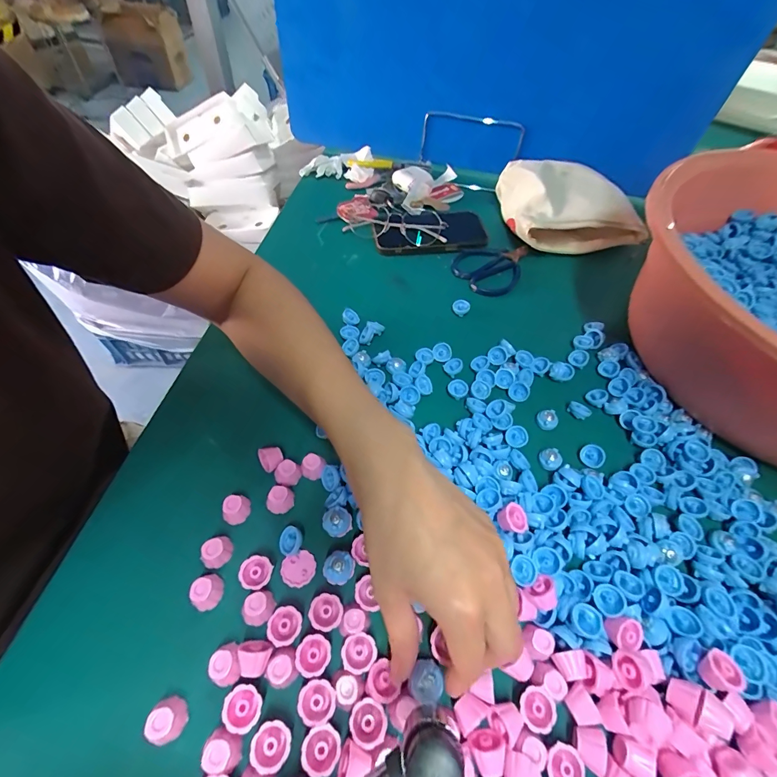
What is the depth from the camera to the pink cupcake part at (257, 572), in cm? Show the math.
Edge pixels: (256, 554), (256, 590)
Physical size across the view ≈ 2.5 cm
Apparent size = 590 − 554 = 36 px
Focal length ≈ 370 px
Depth = focal length × physical size ÷ apparent size = 370 × 2.5 ÷ 36 = 25.7 cm
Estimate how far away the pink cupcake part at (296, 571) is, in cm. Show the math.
Edge pixels: (299, 550), (299, 588)
Physical size across the view ≈ 2.6 cm
Apparent size = 588 − 550 = 38 px
Depth = focal length × physical size ÷ apparent size = 370 × 2.6 ÷ 38 = 25.3 cm
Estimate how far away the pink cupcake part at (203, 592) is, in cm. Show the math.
Edge pixels: (206, 574), (206, 611)
Physical size across the view ≈ 2.4 cm
Apparent size = 611 − 574 = 37 px
Depth = focal length × physical size ÷ apparent size = 370 × 2.4 ÷ 37 = 24.0 cm
